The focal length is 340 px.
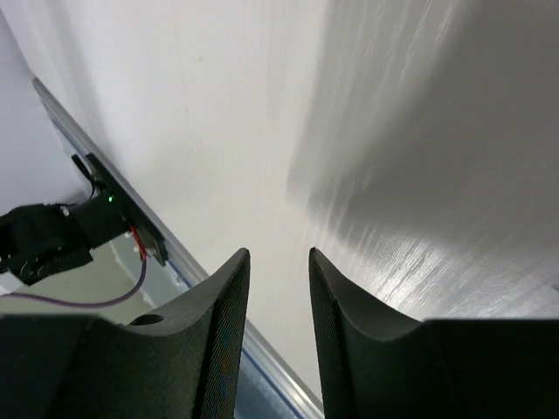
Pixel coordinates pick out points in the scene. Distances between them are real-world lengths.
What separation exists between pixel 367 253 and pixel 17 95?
67.4 centimetres

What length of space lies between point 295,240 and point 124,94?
0.625 feet

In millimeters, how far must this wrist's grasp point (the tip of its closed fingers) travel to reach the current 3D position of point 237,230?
98

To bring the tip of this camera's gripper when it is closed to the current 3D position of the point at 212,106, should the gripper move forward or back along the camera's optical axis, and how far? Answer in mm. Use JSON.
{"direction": "forward", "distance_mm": 33}

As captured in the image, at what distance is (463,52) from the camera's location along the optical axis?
8.3 centimetres

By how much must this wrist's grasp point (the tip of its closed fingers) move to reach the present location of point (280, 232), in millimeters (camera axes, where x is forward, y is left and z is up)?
(48, -1, 2)

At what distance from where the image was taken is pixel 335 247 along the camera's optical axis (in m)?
0.165

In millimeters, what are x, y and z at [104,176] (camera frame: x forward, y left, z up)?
(457, 237, 41)

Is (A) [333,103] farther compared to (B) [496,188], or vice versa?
(A) [333,103]

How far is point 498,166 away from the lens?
0.090 meters

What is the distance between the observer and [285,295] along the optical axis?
0.240 m

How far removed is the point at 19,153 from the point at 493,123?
76.8 cm

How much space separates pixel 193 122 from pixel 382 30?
0.140 meters

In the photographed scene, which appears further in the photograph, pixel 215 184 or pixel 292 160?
pixel 215 184

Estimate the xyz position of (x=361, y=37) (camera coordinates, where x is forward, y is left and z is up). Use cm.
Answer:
(10.1, -2.4, 5.1)

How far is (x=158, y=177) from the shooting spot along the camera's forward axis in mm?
315

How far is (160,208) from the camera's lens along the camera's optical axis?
14.52 inches

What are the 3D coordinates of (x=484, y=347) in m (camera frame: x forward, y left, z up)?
(0.032, -0.019, -0.013)

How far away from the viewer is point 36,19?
1.195 ft

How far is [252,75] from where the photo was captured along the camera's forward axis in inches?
5.72

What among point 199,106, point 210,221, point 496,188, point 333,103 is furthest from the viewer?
point 210,221

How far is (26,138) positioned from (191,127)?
0.583 m

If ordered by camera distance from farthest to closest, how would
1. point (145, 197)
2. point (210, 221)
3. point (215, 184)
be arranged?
point (145, 197), point (210, 221), point (215, 184)

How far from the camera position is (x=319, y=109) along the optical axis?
12.8 centimetres

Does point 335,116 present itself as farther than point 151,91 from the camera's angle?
No

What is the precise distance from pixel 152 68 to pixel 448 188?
0.188 metres

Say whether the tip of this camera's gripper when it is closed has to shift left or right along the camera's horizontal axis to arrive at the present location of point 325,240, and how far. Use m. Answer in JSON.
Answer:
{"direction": "right", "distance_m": 0.023}
